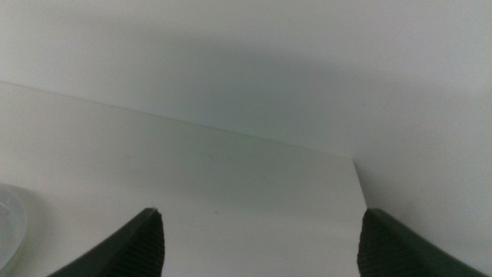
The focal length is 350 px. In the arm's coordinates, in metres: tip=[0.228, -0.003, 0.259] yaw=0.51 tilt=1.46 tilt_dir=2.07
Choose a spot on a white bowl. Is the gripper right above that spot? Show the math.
White bowl: at (12, 214)
Spot straight below the gripper: below the picture
Offset right in the picture ~ -0.242 m
Offset up in the picture ~ 0.218 m
Picture right, in the arm's axes = (cos(yaw), sin(yaw)) = (cos(0.51), sin(0.51)) = (0.873, 0.488)
Picture up, in the arm's axes = (-sin(yaw), cos(yaw)) = (-0.488, 0.873)
Move = offset right * picture right + offset up * picture up = -0.242 * (0.873, 0.488) + 0.218 * (-0.488, 0.873) = (-0.318, 0.072) m
New position = tip + move = (0.228, -0.003) + (-0.318, 0.072) = (-0.090, 0.069) m
Distance to move = sqrt((-0.318)**2 + 0.072**2) = 0.326 m
Lined up (within 0.02 m)? 0.326 >= 0.02, so no
